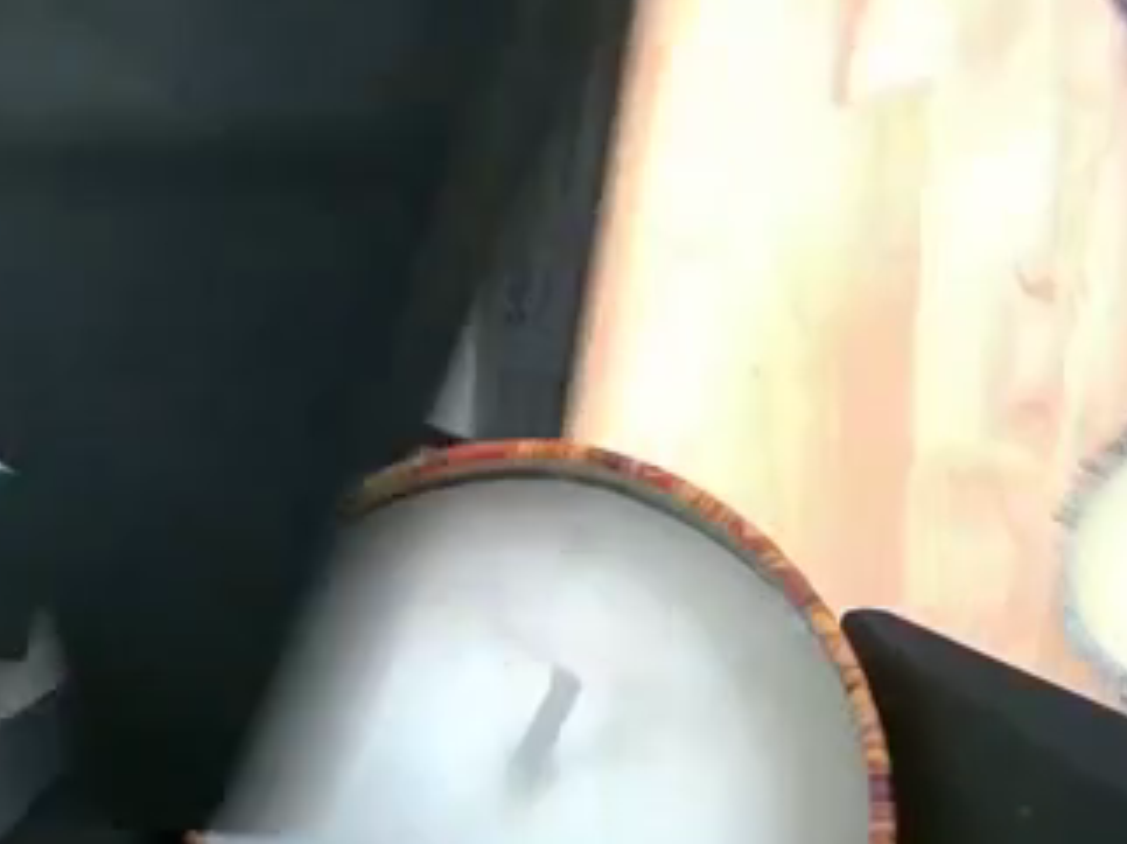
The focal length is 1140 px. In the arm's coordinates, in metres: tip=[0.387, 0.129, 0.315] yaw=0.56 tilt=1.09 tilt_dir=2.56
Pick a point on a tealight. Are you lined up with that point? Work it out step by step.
Tealight: pixel (533, 761)
Going straight down, the gripper lands at: (504, 661)
Error right in the image ≈ 0.006 m
Error up in the image ≈ -0.013 m
Image right, in the arm's axes = (cos(yaw), sin(yaw)) = (cos(0.56), sin(0.56)) = (0.847, 0.531)
Image up, in the arm's axes = (-sin(yaw), cos(yaw)) = (-0.531, 0.847)
Move = error right × image right + error up × image up = 0.006 × (0.847, 0.531) + (-0.013) × (-0.531, 0.847) = (0.012, -0.008) m
New position = tip + move = (0.387, 0.129) + (0.012, -0.008) = (0.399, 0.121) m
Distance to move = √(0.012² + (-0.008)²) = 0.014 m
Lined up (within 0.02 m)? 0.014 < 0.02, so yes
